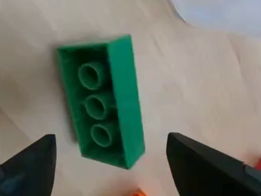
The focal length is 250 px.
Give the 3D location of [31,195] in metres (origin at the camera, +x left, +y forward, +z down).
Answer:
(0.030, 0.070, 0.029)

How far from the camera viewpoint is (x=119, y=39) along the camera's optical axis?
109 mm

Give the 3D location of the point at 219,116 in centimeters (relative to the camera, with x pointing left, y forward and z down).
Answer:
(-6.4, 19.7, 1.4)

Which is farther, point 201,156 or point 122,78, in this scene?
point 122,78

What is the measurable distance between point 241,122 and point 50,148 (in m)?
0.167

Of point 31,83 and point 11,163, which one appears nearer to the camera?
point 11,163

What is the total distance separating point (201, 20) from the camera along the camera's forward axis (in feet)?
0.528

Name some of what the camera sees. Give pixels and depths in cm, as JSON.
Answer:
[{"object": "green brick", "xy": [102, 101], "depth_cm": 11.8}]

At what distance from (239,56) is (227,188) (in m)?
0.139

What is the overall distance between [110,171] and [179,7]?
111 millimetres

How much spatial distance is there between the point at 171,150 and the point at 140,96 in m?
0.061

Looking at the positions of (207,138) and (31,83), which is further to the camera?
(207,138)

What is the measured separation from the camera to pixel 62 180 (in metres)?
0.150

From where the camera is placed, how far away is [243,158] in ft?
0.732

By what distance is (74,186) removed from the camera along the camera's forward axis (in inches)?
6.13

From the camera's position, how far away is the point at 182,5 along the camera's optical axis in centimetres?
15.5

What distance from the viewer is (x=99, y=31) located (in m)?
0.138

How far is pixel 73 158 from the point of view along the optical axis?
15.0 cm
